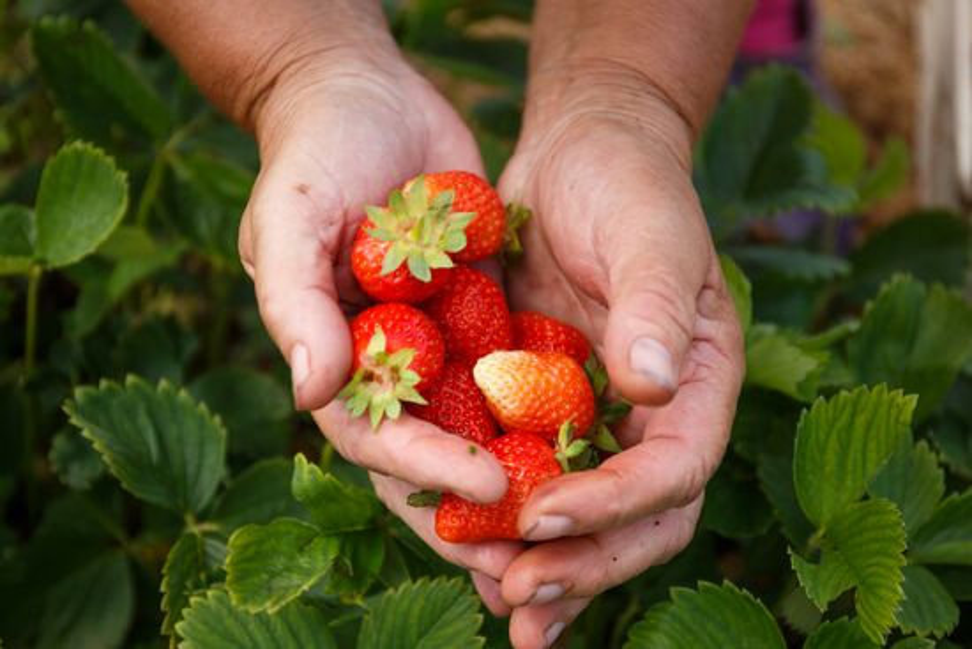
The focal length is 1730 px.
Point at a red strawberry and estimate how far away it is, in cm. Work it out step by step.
Position in the image: (504, 511)
Opposite edges: (449, 542), (546, 444)
Apparent span = √((546 − 449)² + (542 − 444)²) = 138 px
Physical span ≈ 3.9 cm
Distance from the camera = focal length × physical span / apparent span = 1730 × 3.9 / 138 = 48.9 cm
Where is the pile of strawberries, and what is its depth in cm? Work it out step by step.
Position in the image: (469, 349)
Opposite edges: (391, 193), (518, 536)
Apparent span = √((518 − 391)² + (536 − 193)²) = 366 px
Physical span ≈ 10.9 cm
Distance from the camera = focal length × physical span / apparent span = 1730 × 10.9 / 366 = 51.5 cm
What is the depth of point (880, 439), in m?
0.502
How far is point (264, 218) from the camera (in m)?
0.520
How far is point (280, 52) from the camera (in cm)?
62.3
